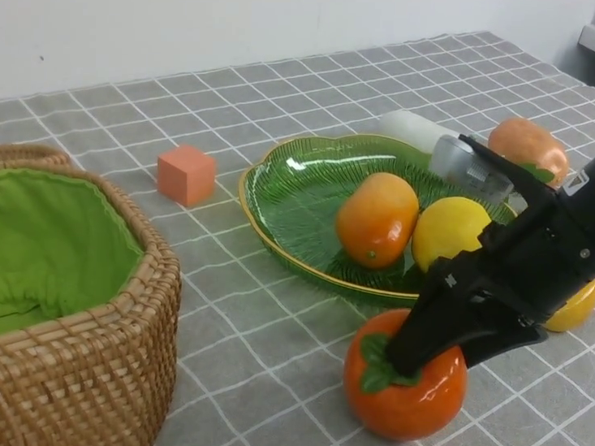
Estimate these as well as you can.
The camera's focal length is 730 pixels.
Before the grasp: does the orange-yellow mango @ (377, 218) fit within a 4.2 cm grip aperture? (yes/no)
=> no
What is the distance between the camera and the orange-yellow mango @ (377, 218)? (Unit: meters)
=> approximately 0.619 m
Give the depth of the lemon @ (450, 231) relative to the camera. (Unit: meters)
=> approximately 0.611 m
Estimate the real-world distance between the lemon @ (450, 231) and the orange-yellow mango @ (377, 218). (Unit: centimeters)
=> approximately 6.3 cm
